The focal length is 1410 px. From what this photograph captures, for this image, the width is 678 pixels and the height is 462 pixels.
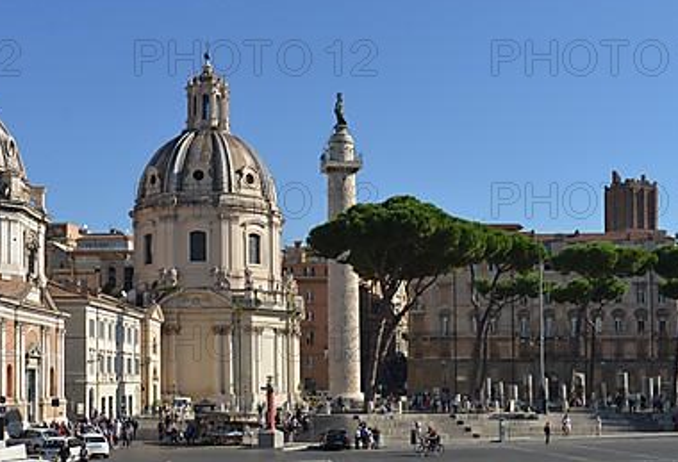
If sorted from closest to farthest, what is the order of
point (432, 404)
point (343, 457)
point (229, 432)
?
point (343, 457)
point (229, 432)
point (432, 404)

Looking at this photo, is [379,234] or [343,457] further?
[379,234]

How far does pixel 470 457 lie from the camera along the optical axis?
50405 millimetres

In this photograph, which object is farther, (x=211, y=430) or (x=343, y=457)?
(x=211, y=430)

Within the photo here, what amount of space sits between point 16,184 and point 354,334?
20.1 m

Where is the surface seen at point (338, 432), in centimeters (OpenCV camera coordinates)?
(-4, 827, 5762)

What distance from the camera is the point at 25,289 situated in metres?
72.2

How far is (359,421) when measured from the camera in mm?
62103

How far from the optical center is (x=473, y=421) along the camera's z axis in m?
66.7

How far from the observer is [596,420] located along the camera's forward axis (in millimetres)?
69876

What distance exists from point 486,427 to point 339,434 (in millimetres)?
10994

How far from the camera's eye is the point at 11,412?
6529 centimetres

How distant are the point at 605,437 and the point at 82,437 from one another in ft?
85.0

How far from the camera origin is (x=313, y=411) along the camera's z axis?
78809mm

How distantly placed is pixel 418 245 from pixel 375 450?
15652 millimetres

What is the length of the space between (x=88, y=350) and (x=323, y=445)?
80.6 feet

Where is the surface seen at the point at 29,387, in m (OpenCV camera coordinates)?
(-15.62, 7.92, 70.54)

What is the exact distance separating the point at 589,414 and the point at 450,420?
34.2 ft

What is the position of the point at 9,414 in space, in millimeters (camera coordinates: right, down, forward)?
(-15217, 8494, 64599)

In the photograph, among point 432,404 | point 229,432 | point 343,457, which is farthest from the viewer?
point 432,404

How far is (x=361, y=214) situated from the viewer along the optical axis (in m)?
68.8

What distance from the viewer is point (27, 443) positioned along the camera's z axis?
5091 centimetres
